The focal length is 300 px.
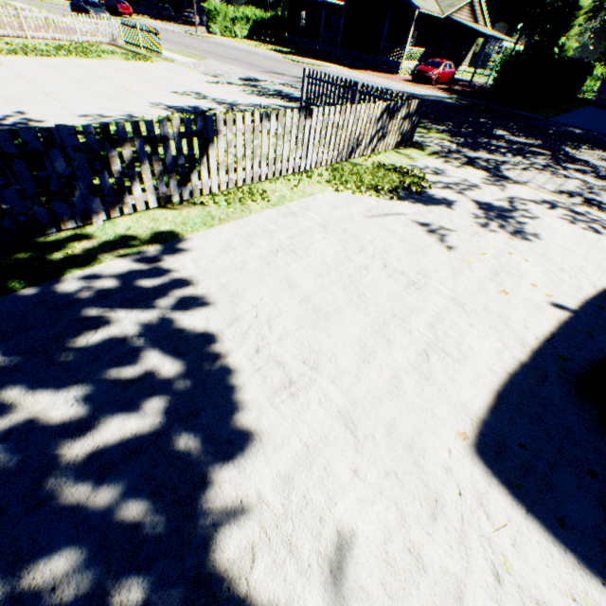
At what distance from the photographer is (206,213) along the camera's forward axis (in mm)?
5133

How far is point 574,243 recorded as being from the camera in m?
6.07

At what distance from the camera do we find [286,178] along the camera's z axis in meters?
6.56

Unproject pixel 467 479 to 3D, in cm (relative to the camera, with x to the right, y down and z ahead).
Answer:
(135, 145, 248)

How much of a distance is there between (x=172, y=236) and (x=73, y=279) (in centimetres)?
141

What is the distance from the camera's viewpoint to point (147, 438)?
2406 millimetres

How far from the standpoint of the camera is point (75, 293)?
3.44 metres

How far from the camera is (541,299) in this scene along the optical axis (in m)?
4.50

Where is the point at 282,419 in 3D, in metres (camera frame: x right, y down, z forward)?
(-0.18, 1.03, 2.66)

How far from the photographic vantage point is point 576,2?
41.4 metres

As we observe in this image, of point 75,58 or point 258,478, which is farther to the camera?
point 75,58

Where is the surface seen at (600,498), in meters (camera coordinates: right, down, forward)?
(2.46, 1.62, 2.51)

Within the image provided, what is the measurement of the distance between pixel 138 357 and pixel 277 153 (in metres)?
4.94

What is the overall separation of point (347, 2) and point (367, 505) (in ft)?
136

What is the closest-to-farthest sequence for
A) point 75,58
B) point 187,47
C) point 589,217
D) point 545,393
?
point 545,393
point 589,217
point 75,58
point 187,47

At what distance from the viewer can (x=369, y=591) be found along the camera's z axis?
1.91 metres

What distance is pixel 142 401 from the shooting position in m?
2.62

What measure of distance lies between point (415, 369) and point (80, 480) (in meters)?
3.04

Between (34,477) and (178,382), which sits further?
(178,382)

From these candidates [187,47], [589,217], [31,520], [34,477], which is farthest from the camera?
[187,47]

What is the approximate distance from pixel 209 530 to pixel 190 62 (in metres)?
22.4

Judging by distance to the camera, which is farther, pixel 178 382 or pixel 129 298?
pixel 129 298

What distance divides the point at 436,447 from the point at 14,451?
10.9 ft
